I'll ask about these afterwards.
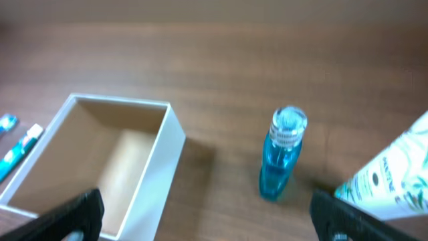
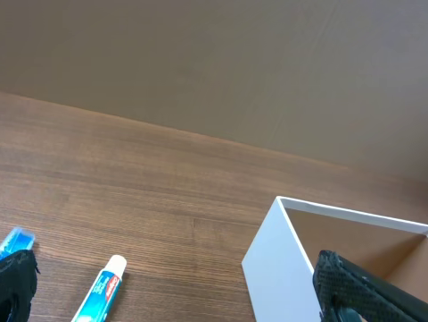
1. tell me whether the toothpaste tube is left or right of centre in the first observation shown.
Right.
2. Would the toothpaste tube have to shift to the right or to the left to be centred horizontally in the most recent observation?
Right.
